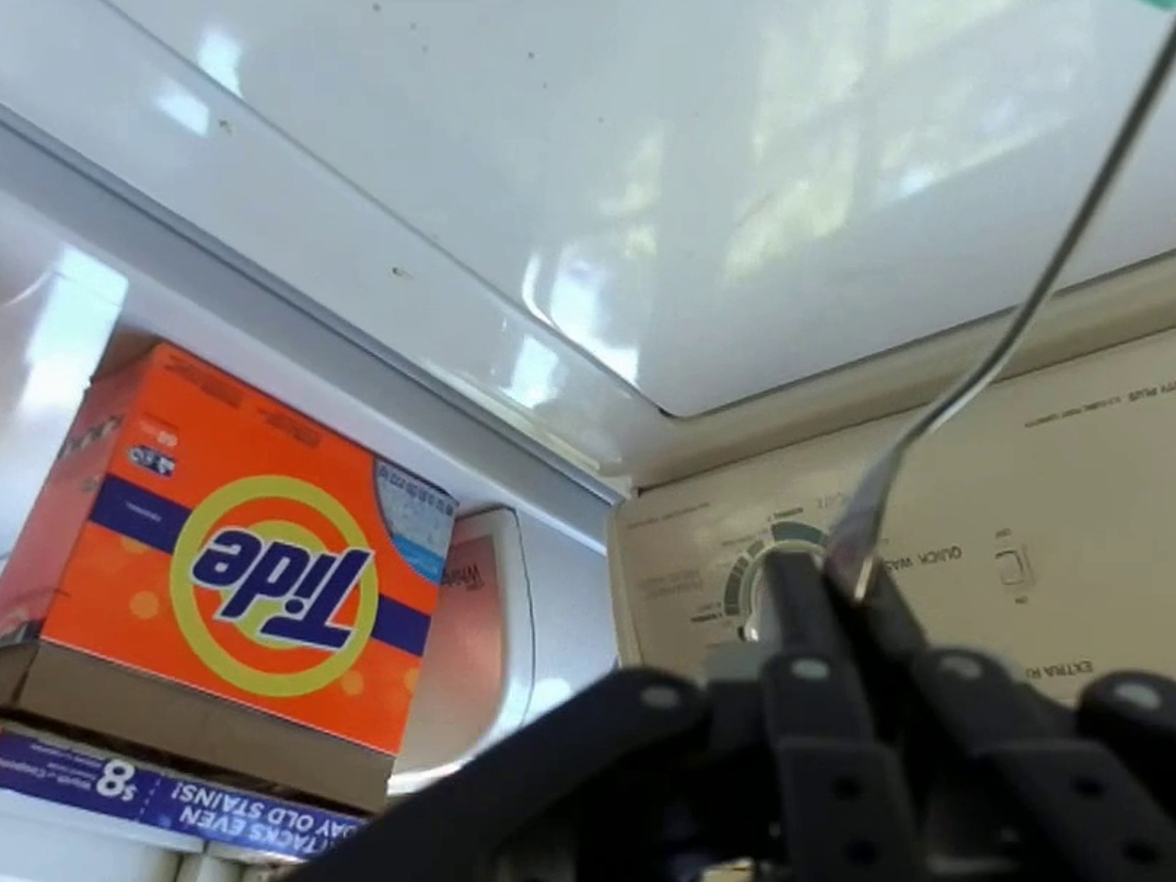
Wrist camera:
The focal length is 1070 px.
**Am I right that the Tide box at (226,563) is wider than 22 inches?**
no

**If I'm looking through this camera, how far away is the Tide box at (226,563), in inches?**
24.0 inches

